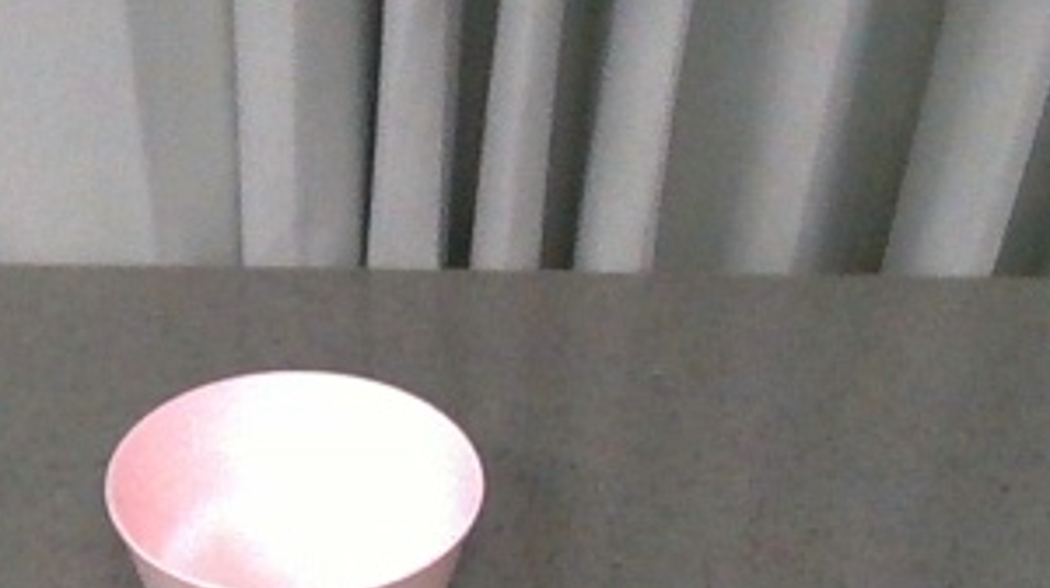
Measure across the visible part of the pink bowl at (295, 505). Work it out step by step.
Real span ~ 11.5 cm
Edge pixels: (113, 523), (470, 523)
Span in pixels = 470 - 113 = 357 px
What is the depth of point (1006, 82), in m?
0.611
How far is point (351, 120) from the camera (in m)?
0.640
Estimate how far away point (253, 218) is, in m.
0.661
